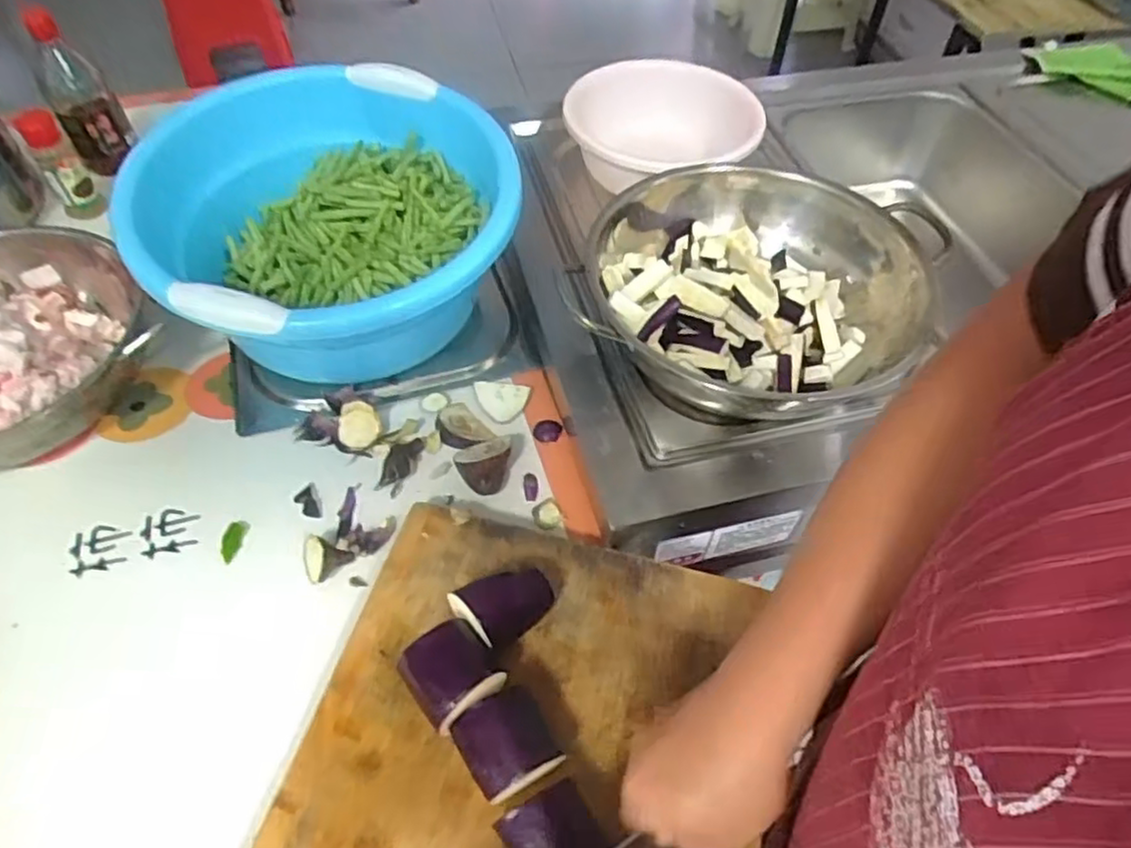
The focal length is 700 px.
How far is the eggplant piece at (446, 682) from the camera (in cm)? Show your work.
Edges: (416, 703), (487, 647)
True size ~ 6.4 cm
Size in pixels = sqrt((487 - 416)**2 + (703 - 647)**2) = 90 px
Distance = focal length * true size / size in pixels = 700 * 6.4 / 90 = 49.8 cm
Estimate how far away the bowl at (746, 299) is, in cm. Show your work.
Edges: (560, 292), (936, 292)
True size ~ 36.2 cm
Size in pixels = 936 - 560 = 376 px
Distance = focal length * true size / size in pixels = 700 * 36.2 / 376 = 67.4 cm
